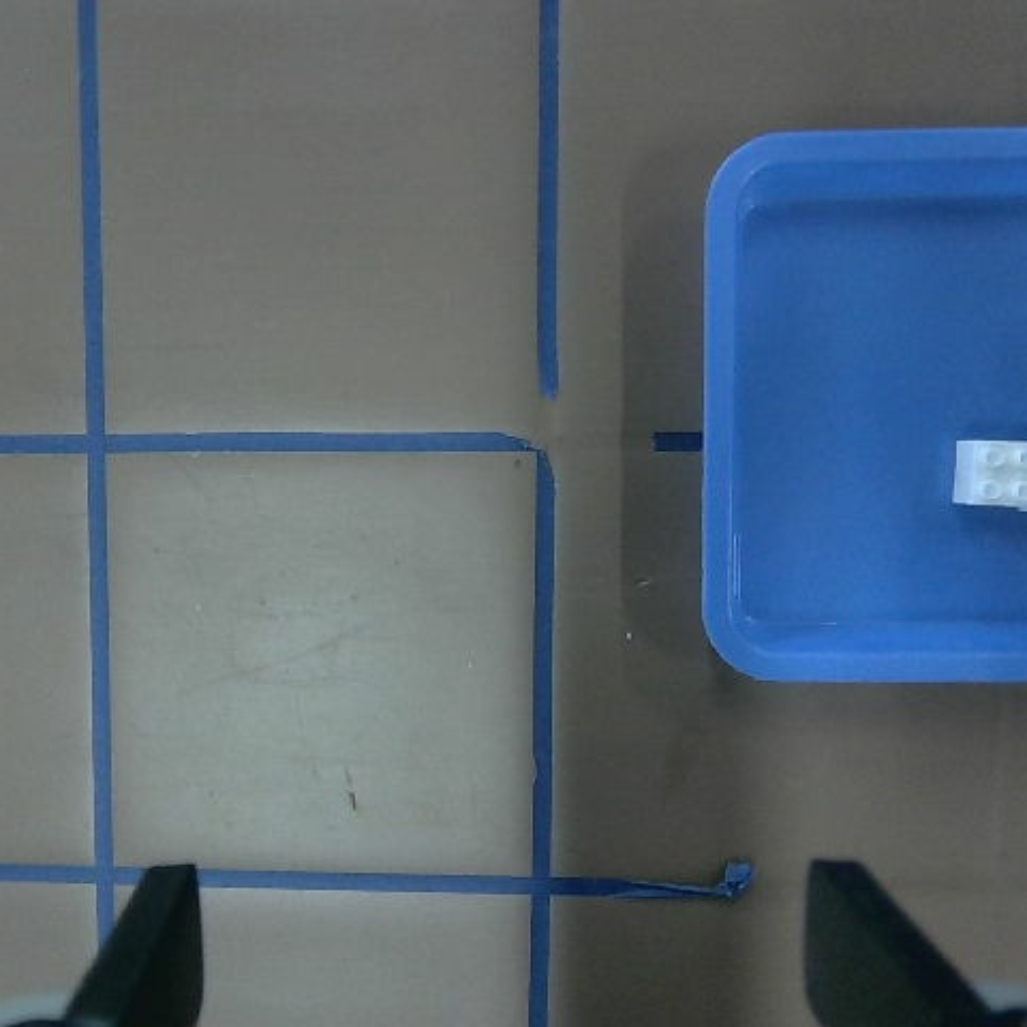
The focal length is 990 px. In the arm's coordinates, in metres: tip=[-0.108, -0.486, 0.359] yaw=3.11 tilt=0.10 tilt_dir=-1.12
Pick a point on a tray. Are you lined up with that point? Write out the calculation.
Tray: pixel (899, 651)
Spot straight below the gripper: (493, 606)
Gap right in the picture ≈ 0.200 m
Gap up in the picture ≈ -0.023 m
Picture right, in the arm's axes = (cos(yaw), sin(yaw)) = (cos(3.11), sin(3.11)) = (-1.000, 0.032)
Picture up, in the arm's axes = (-sin(yaw), cos(yaw)) = (-0.032, -1.000)
Move = gap right * picture right + gap up * picture up = 0.200 * (-1.000, 0.032) + (-0.023) * (-0.032, -1.000) = (-0.199, 0.029) m
New position = tip + move = (-0.108, -0.486) + (-0.199, 0.029) = (-0.307, -0.457) m
Length of the move = sqrt((-0.199)^2 + 0.029^2) = 0.201 m
Lined up (within 0.02 m)? 0.201 >= 0.02, so no
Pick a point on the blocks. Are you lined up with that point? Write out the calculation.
Blocks: pixel (1025, 473)
Spot straight below the gripper: (493, 606)
Gap right in the picture ≈ 0.263 m
Gap up in the picture ≈ 0.064 m
Picture right, in the arm's axes = (cos(yaw), sin(yaw)) = (cos(3.11), sin(3.11)) = (-1.000, 0.032)
Picture up, in the arm's axes = (-sin(yaw), cos(yaw)) = (-0.032, -1.000)
Move = gap right * picture right + gap up * picture up = 0.263 * (-1.000, 0.032) + 0.064 * (-0.032, -1.000) = (-0.265, -0.056) m
New position = tip + move = (-0.108, -0.486) + (-0.265, -0.056) = (-0.373, -0.542) m
Length of the move = sqrt((-0.265)^2 + (-0.056)^2) = 0.271 m
Lined up (within 0.02 m)? 0.271 >= 0.02, so no
